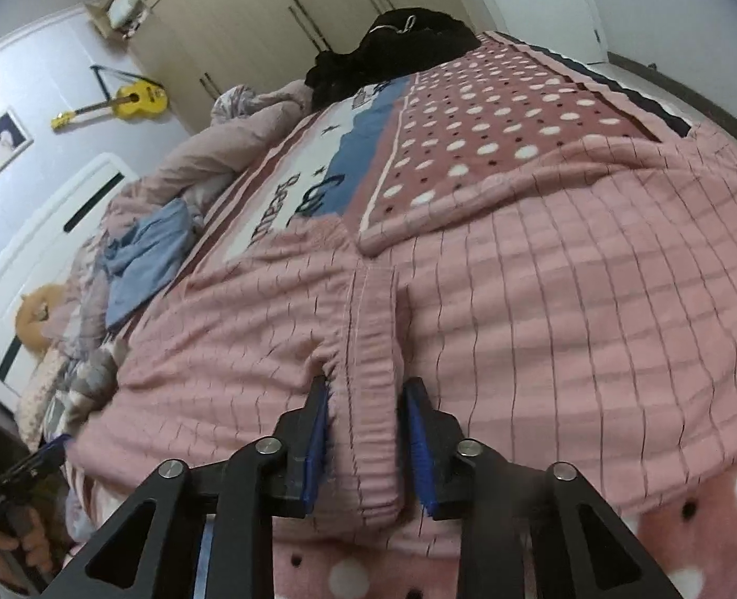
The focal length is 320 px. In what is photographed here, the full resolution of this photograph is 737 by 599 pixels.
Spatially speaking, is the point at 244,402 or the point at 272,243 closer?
the point at 244,402

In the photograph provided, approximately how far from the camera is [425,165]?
27.7cm

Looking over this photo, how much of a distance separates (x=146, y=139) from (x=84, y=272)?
147.2 centimetres

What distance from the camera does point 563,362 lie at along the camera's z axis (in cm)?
9.6

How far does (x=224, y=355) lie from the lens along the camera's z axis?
173mm

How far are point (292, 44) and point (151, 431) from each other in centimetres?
212.9

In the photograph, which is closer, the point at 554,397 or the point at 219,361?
the point at 554,397

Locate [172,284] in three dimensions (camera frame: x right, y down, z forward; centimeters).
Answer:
(-33.6, -2.7, 48.0)

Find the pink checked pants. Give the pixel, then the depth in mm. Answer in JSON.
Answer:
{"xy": [553, 314], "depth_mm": 111}

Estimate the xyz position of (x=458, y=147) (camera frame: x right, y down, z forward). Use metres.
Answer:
(0.086, -0.144, 0.275)

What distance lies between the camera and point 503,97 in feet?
1.026

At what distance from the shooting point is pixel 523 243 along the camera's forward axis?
142 mm

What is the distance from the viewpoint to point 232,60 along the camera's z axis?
61.54 inches

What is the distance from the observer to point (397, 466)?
9.1 centimetres

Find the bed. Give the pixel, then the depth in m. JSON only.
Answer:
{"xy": [501, 120], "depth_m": 0.271}

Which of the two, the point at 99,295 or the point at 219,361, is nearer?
the point at 219,361

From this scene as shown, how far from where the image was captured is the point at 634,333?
86mm

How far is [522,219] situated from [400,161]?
0.200 metres

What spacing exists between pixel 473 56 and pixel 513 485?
31.90 inches
